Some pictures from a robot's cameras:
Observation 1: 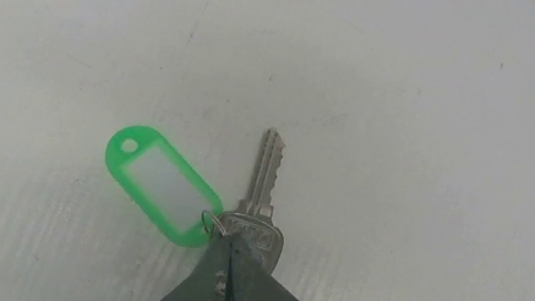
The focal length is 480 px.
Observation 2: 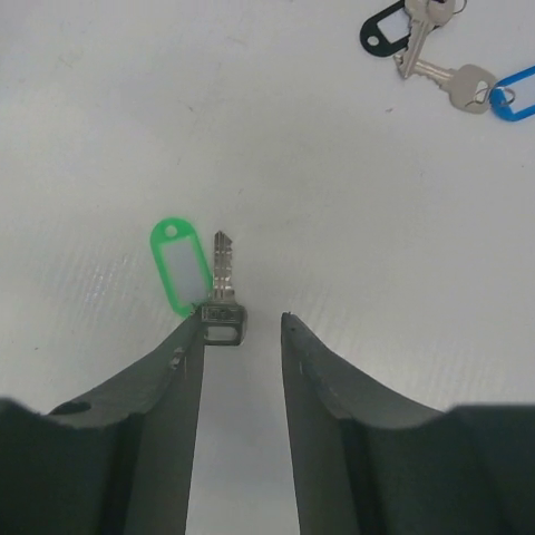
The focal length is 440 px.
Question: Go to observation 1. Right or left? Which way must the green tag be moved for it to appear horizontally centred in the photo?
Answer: right

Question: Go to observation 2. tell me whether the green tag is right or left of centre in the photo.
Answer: left

